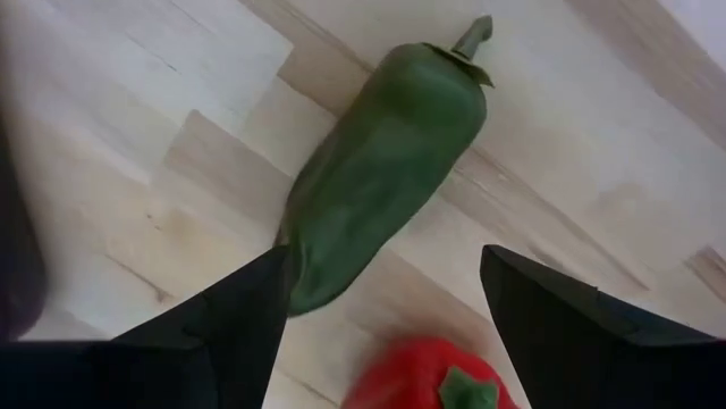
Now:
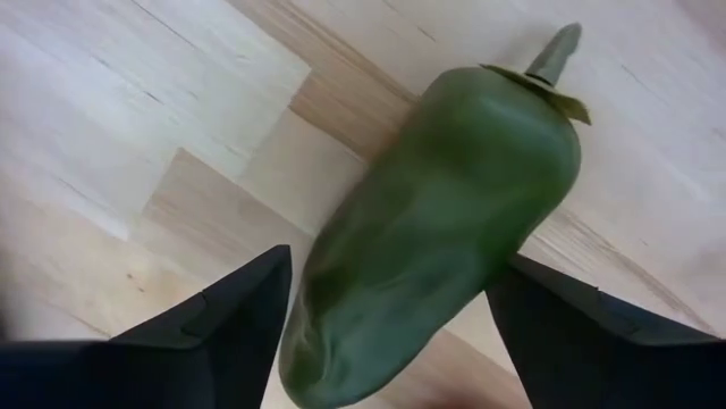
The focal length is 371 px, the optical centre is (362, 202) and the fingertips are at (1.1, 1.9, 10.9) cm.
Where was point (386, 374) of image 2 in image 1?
[349, 276]
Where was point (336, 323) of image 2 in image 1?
[309, 235]
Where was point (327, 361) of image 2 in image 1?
[303, 267]
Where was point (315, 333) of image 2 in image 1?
[294, 244]
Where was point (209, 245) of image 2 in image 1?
[212, 188]
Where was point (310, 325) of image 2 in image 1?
[290, 238]
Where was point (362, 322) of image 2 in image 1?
[329, 234]
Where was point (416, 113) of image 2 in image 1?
[369, 75]
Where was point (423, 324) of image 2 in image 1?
[375, 232]
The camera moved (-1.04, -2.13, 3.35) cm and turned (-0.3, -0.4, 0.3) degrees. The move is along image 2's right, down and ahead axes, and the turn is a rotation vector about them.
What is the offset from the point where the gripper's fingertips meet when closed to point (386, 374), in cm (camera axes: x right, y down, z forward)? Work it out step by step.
Match in image 1: (349, 276)
Lens distortion: small
With the camera's turn undone = (349, 276) rotated by (0.3, 0.4, -0.3) degrees = (352, 274)
Parallax in y = 274 − 374 = -100 px
Pixels from centre = 274 − 202 = 72 px
Depth = (focal length × move down − pixels from centre × move ahead) / parallax = (371 × (-2.13) − 72 × 3.35) / (-100) = (-790.23 − 241.2) / (-100) = -1031.43 / (-100) = 10.3 cm
Right of the camera = (x − centre x) × depth / focal length = (386 − 362) × 10.3 / 371 = 0.7 cm
Down from the camera = (y − centre y) × depth / focal length = (374 − 202) × 10.3 / 371 = 4.8 cm
Offset = (right, down, depth) − fingertips = (0.7, 4.8, 10.3) − (1.1, 1.9, 10.9) = (-0.4, 2.9, -0.6) cm
Between the fingers? no
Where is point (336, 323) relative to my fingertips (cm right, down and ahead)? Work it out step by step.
Match in image 1: (309, 235)
Lens distortion: small
With the camera's turn undone = (309, 235) rotated by (0.3, 0.4, -0.3) degrees = (312, 233)
Parallax in y = 233 − 323 = -90 px
Pixels from centre = 233 − 202 = 31 px
Depth = (focal length × move down − pixels from centre × move ahead) / parallax = (371 × (-2.13) − 31 × 3.35) / (-90) = (-790.23 − 103.85) / (-90) = -894.08 / (-90) = 9.9 cm
Right of the camera = (x − centre x) × depth / focal length = (336 − 362) × 9.9 / 371 = -0.7 cm
Down from the camera = (y − centre y) × depth / focal length = (323 − 202) × 9.9 / 371 = 3.2 cm
Offset = (right, down, depth) − fingertips = (-0.7, 3.2, 9.9) − (1.1, 1.9, 10.9) = (-1.8, 1.3, -1.0) cm
Between the fingers? yes
